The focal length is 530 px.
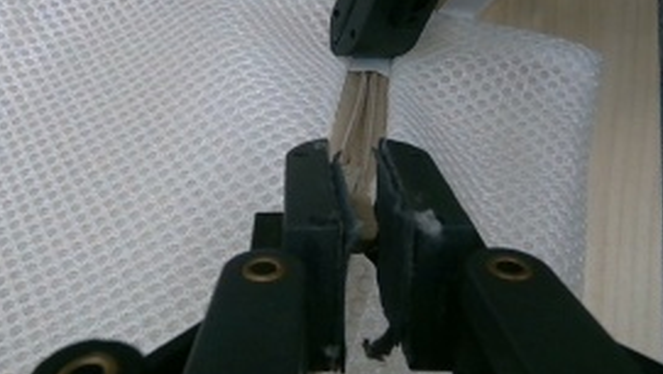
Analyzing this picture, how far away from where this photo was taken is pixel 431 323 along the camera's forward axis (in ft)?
0.25

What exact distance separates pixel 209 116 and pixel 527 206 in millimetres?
96

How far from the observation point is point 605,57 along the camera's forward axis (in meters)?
0.18

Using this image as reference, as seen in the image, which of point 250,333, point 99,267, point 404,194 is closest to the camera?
point 250,333

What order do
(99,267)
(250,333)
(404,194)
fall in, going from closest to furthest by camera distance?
(250,333) < (404,194) < (99,267)

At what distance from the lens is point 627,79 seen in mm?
178

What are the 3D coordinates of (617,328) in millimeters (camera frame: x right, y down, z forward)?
(74, 37, 144)

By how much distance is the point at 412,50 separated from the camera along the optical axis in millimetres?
166

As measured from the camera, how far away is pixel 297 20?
17.3 centimetres

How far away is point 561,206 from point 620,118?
1.75 inches

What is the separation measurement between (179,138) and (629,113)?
5.62 inches

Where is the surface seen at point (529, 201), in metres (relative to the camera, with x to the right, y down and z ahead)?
(0.055, 0.004, 0.149)

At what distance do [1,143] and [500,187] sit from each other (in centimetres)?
14.7

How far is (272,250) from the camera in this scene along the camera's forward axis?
2.89 inches

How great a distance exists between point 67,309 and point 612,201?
15.5cm

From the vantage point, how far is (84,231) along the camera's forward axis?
14.5cm

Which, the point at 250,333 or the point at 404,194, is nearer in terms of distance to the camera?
the point at 250,333

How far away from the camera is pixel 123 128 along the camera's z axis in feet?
0.52

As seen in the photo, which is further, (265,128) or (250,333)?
(265,128)

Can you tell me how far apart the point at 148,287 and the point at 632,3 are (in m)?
0.19

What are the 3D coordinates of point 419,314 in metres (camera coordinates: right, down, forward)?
(0.012, 0.018, 0.076)

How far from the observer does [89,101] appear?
16.1 centimetres
